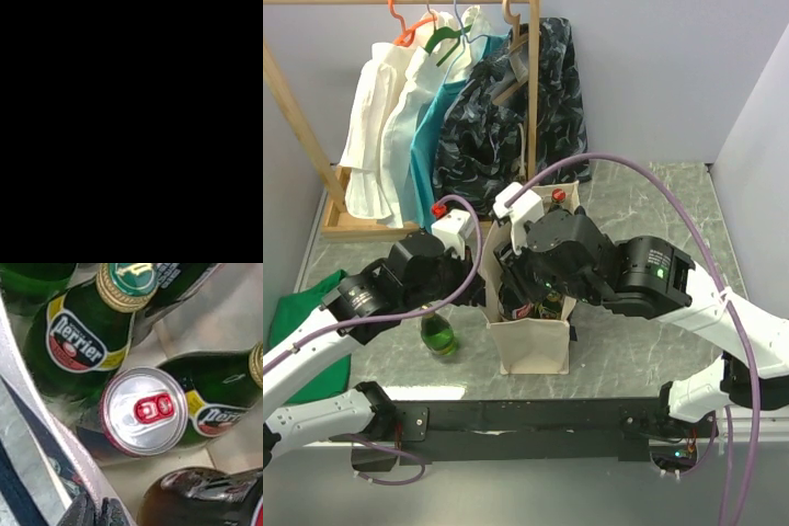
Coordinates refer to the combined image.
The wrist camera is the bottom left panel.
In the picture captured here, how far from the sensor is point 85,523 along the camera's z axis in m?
0.114

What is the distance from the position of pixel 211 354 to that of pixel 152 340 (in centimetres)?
12.5

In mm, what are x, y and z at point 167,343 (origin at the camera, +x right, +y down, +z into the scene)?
(31, -43, 420)

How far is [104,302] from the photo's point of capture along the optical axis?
0.248m

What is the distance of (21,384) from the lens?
15.6cm

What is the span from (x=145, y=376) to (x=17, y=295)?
0.124 meters

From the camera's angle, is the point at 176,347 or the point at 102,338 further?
the point at 176,347

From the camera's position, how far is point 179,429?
0.279 m

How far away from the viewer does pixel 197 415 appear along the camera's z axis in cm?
30.7

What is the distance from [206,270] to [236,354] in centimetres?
4.9

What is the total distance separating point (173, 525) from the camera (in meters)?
0.212

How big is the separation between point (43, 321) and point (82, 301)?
4.7 cm

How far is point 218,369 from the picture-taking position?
0.288 meters

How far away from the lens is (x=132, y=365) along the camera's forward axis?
418 mm

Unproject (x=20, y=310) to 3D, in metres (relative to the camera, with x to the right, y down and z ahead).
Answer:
(-0.083, -0.062, 0.363)

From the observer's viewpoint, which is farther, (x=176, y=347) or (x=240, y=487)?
(x=176, y=347)
